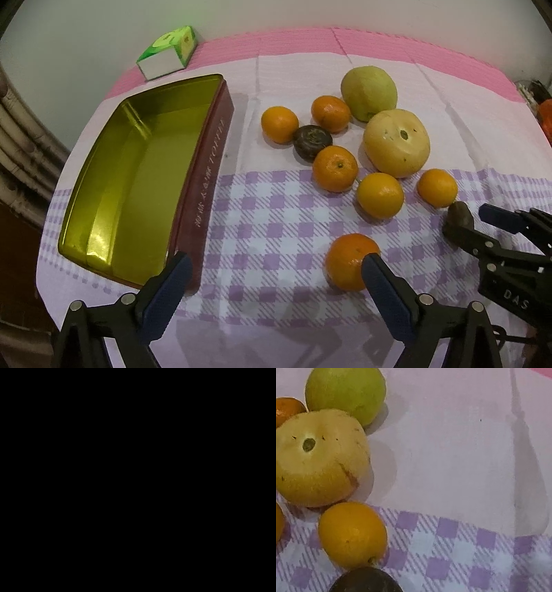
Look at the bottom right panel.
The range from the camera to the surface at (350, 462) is 0.145 m.
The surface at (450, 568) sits 0.144 m from the camera.
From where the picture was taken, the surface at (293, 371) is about 0.295 m away.
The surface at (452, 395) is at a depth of 0.249 m.
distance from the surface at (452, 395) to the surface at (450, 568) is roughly 0.171 m
